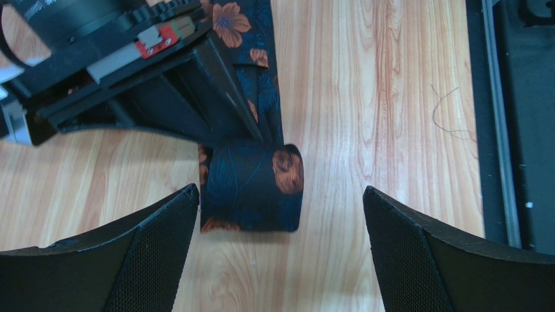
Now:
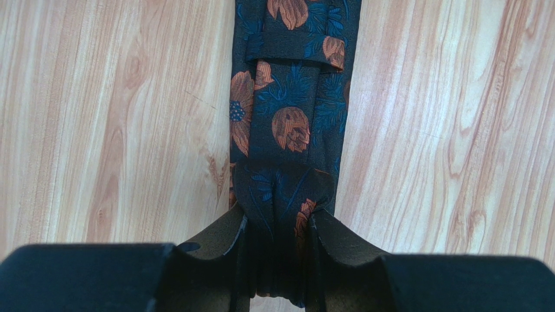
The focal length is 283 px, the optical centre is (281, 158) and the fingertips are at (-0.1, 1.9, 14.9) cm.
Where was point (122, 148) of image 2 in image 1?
[105, 190]
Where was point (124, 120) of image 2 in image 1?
[107, 168]
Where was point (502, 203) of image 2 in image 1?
[410, 193]
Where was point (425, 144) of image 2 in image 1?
[339, 155]
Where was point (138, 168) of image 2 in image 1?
[116, 204]
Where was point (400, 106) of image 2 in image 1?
[315, 130]
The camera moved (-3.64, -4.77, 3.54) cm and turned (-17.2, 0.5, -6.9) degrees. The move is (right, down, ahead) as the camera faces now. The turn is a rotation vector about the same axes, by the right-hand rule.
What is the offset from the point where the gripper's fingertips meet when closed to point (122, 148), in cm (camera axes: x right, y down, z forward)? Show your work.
In image 1: (105, 190)
Lens distortion: small
Corrected for the turn = (105, 190) rotated by (17.2, -0.5, 6.9) degrees = (100, 82)
Parallax in y = 82 - 148 = -66 px
Pixels from centre = 82 - 158 = -76 px
Depth = (focal length * move down - pixels from centre * move ahead) / parallax = (283 * (-4.77) - (-76) * 3.54) / (-66) = (-1349.91 - (-269.04)) / (-66) = -1080.87 / (-66) = 16.4 cm
Right of the camera = (x - centre x) * depth / focal length = (122 - 281) * 16.4 / 283 = -9.2 cm
Down from the camera = (y - centre y) * depth / focal length = (148 - 158) * 16.4 / 283 = -0.6 cm
Offset = (right, down, depth) - fingertips = (-9.2, -0.6, 16.4) - (-0.1, 1.9, 14.9) = (-9.1, -2.5, 1.5) cm
Is that point where the fingertips would close? no
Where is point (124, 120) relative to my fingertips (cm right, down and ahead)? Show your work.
In image 1: (107, 168)
Lens distortion: small
Corrected for the turn = (107, 168) rotated by (17.2, -0.5, 6.9) degrees = (101, 58)
Parallax in y = 58 - 120 = -62 px
Pixels from centre = 58 - 158 = -100 px
Depth = (focal length * move down - pixels from centre * move ahead) / parallax = (283 * (-4.77) - (-100) * 3.54) / (-62) = (-1349.91 - (-354)) / (-62) = -995.91 / (-62) = 16.1 cm
Right of the camera = (x - centre x) * depth / focal length = (124 - 281) * 16.1 / 283 = -8.9 cm
Down from the camera = (y - centre y) * depth / focal length = (120 - 158) * 16.1 / 283 = -2.2 cm
Offset = (right, down, depth) - fingertips = (-8.9, -2.2, 16.1) - (-0.1, 1.9, 14.9) = (-8.8, -4.1, 1.2) cm
Is that point where the fingertips would close? no
